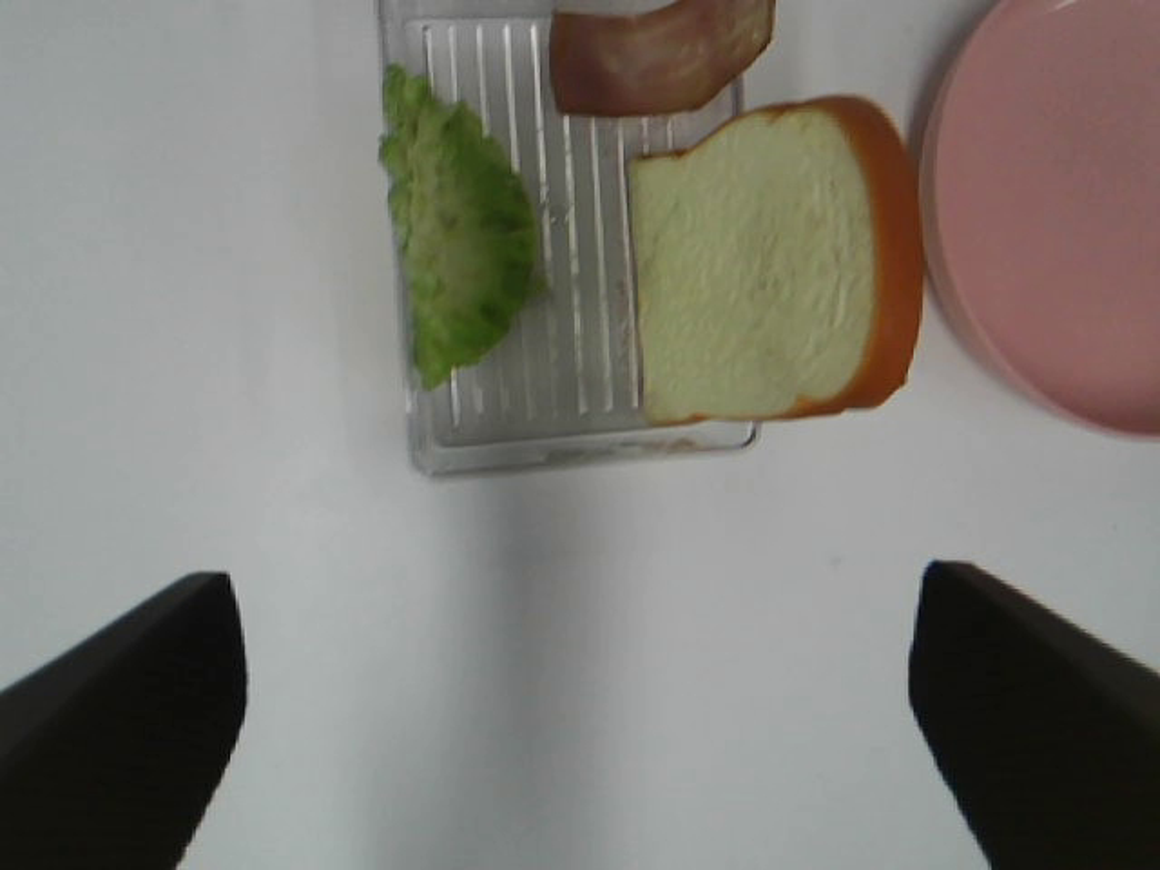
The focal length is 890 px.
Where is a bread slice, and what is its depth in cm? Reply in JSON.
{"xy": [780, 236], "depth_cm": 29.0}
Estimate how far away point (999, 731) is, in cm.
10.1
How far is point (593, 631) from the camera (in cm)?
38.3
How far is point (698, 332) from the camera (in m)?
0.333
